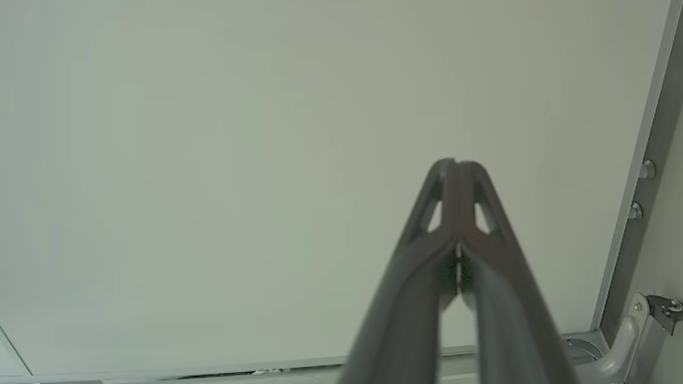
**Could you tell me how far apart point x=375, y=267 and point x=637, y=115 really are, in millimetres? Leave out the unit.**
527

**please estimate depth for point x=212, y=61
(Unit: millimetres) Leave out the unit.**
672

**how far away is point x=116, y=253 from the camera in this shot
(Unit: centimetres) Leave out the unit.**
88.7

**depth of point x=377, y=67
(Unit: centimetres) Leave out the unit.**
65.7

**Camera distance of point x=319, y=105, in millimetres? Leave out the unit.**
698

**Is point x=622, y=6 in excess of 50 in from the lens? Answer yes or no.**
No

